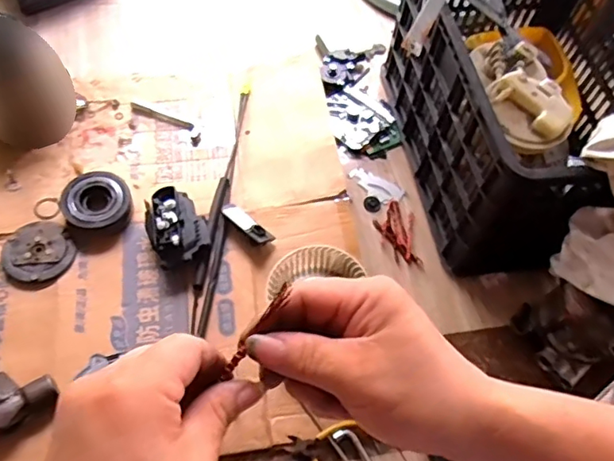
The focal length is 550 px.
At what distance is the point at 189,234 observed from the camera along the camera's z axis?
820mm

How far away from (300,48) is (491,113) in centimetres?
53.1

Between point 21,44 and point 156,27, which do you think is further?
point 156,27

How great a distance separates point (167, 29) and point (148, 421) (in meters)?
1.107

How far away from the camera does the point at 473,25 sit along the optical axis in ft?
3.437

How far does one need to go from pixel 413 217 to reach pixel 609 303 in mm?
347

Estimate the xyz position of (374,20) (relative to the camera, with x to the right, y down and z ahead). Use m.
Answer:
(0.147, -0.456, 1.186)

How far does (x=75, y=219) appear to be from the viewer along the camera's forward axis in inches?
33.22

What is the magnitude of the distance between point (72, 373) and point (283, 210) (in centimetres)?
39.1

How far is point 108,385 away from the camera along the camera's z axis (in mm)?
227

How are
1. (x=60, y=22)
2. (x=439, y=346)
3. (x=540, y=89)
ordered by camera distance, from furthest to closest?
(x=60, y=22) → (x=540, y=89) → (x=439, y=346)

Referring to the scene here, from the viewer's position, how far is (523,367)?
0.816 m

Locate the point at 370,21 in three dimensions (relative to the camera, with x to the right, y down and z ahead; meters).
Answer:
(0.138, -0.455, 1.187)

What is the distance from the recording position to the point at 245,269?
0.843 meters

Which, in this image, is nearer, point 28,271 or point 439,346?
point 439,346

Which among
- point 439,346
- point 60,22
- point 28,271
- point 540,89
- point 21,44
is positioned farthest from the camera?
point 60,22

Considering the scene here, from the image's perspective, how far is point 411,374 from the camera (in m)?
0.258

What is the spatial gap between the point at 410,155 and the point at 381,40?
11.85 inches

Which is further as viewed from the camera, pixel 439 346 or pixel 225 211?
pixel 225 211

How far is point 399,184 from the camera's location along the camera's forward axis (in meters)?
0.971

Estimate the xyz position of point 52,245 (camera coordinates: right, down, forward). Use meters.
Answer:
(-0.393, 0.023, 0.844)

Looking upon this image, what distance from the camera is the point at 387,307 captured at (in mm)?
274

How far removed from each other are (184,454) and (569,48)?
104.0 cm
